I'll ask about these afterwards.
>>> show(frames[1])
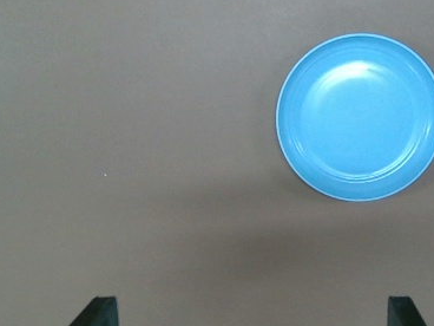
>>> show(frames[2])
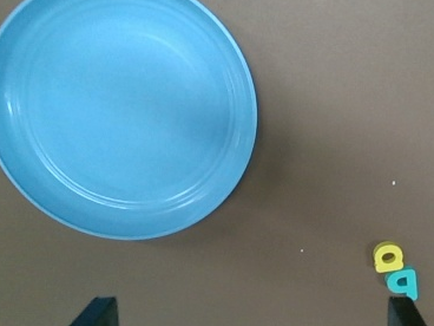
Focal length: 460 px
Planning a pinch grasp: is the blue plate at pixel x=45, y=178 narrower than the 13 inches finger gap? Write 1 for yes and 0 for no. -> 1
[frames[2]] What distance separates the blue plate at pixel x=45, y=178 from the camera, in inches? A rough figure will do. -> 14 inches
